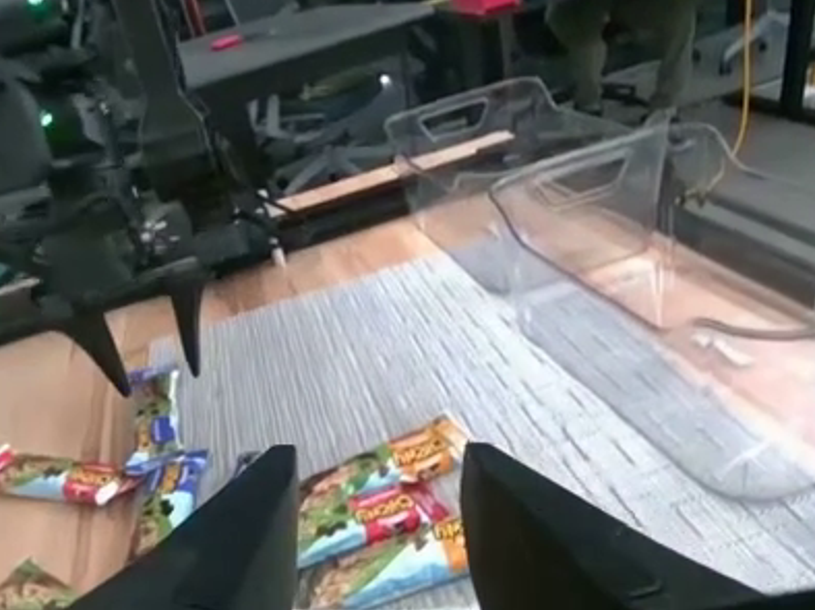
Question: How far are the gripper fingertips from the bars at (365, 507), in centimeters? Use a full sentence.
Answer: Right now, the bars at (365, 507) is 26.0 cm from the gripper tips.

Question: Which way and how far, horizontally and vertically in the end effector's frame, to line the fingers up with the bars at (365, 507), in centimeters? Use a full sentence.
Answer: The in-plane displacement from the gripper axis to the bars at (365, 507) amounts to 1.5 cm to the right and 14.7 cm down.

